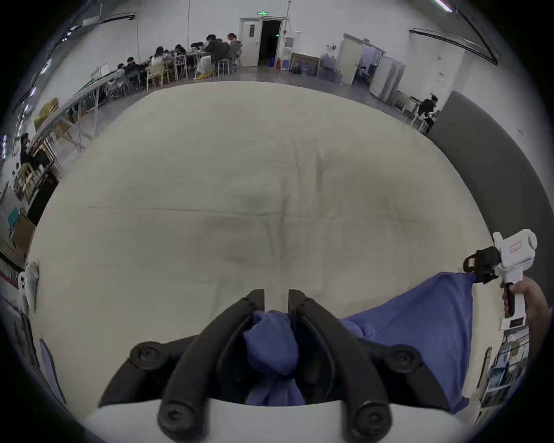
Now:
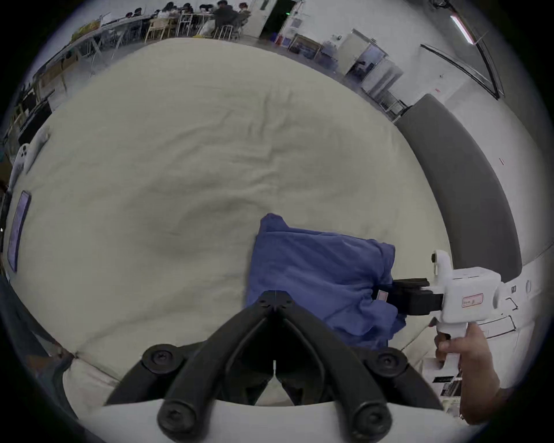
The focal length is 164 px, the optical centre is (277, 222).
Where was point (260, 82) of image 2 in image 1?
[263, 155]
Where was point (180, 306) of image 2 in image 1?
out of view
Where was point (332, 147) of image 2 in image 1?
[397, 282]
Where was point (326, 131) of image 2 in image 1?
[386, 243]
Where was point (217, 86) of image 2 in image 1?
[189, 200]
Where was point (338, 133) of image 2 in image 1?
[401, 233]
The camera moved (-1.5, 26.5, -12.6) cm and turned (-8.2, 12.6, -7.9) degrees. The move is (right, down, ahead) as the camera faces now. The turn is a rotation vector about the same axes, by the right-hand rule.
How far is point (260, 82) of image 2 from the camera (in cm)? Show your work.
Same point in image 1: (263, 155)
Lens distortion: too large to triangulate
Estimated depth ≈ 38.5 cm
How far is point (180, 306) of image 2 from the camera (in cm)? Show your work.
Same point in image 1: out of view, so can't triangulate
Estimated depth ≈ 14.7 cm
